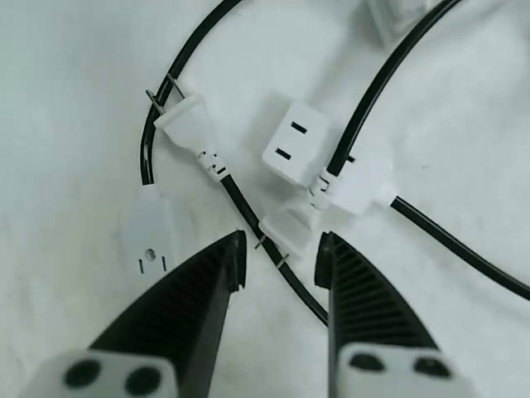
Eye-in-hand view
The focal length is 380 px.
**With the camera at the origin and axes x right, y down, z forward, what are the coordinates of the outlet socket in m?**
(0.013, -0.020, 0.152)

**x, y, z in m of the loose plug relative to the camera (x right, y down, z forward)?**
(0.012, 0.017, 0.163)

